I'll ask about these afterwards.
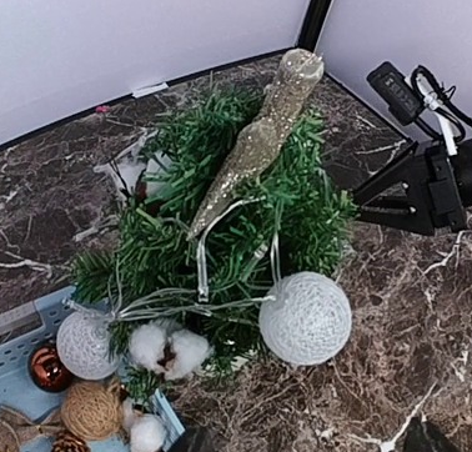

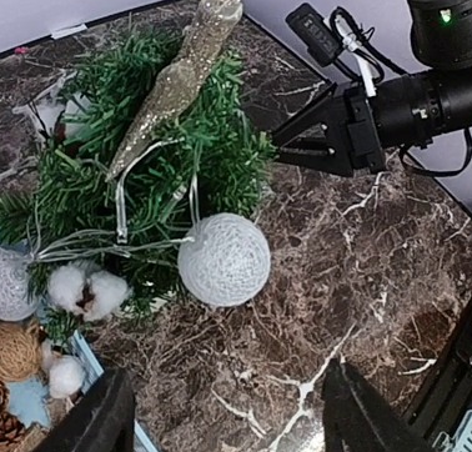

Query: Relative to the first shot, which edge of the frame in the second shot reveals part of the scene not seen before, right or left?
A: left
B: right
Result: B
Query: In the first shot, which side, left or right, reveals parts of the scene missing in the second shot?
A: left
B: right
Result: A
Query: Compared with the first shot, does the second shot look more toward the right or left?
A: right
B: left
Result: A
